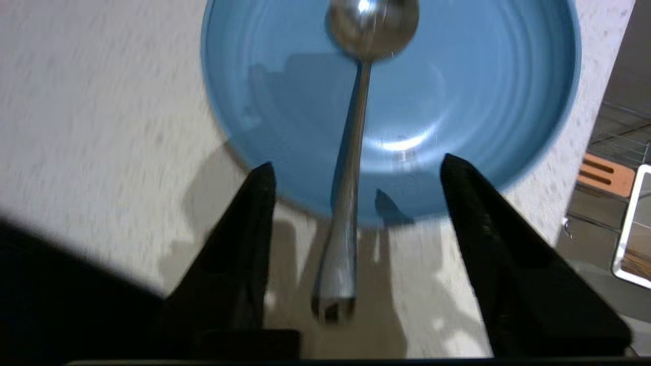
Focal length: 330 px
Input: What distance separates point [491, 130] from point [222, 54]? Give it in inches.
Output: 6.0 inches
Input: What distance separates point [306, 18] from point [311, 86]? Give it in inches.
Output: 1.6 inches
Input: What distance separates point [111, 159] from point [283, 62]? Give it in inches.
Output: 4.8 inches
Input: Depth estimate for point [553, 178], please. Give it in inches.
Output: 7.2 inches
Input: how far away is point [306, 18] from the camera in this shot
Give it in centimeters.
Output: 19.4 centimeters
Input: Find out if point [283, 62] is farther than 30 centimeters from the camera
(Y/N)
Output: N
